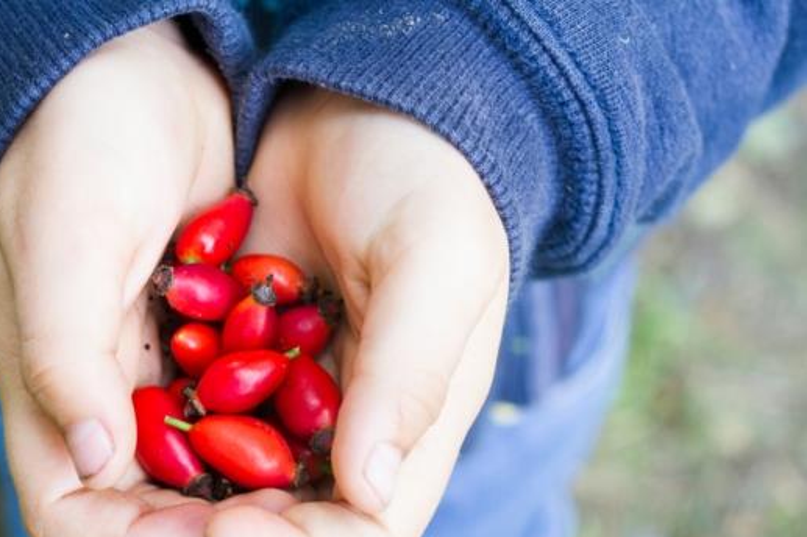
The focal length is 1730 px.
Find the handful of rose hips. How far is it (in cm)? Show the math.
Location: (238, 367)
Edge pixels: (234, 192), (241, 489)
Apparent size = √((241 − 234)² + (489 − 192)²) = 297 px
Real size ≈ 5.6 cm
Depth = focal length × real size ÷ apparent size = 1730 × 5.6 ÷ 297 = 32.6 cm
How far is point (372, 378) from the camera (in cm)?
28.1
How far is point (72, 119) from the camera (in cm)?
30.2
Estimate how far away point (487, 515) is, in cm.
43.7
